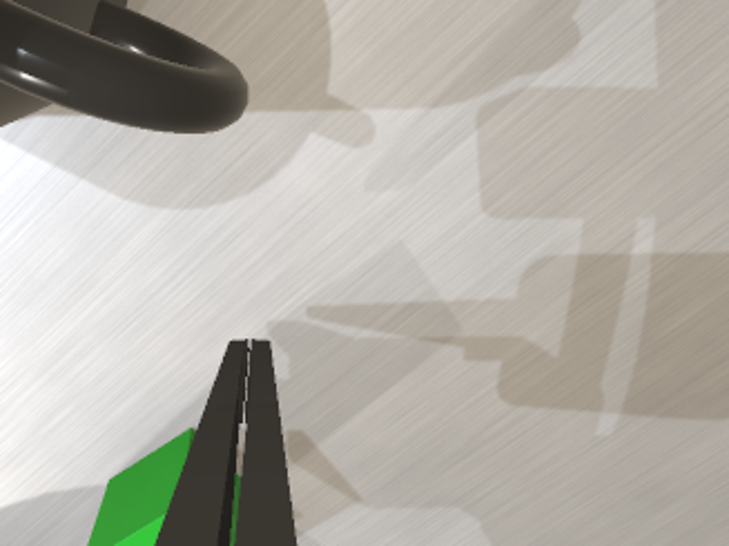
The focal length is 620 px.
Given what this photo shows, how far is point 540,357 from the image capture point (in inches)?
8.67

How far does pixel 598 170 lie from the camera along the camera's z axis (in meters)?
0.196

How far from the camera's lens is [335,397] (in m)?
0.214

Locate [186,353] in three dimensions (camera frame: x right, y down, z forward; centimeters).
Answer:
(-5.9, 2.7, 19.9)

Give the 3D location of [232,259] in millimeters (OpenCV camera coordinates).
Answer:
(-41, -4, 189)

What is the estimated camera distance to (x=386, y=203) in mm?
190

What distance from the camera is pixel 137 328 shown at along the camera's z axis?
0.193 m

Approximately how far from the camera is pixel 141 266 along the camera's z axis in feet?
0.607

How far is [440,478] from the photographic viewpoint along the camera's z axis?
0.235m

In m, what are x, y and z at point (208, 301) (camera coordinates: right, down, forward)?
(-0.050, 0.009, 0.193)

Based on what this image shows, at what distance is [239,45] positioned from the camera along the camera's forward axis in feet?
0.543

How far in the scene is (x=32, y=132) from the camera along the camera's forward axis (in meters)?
0.165
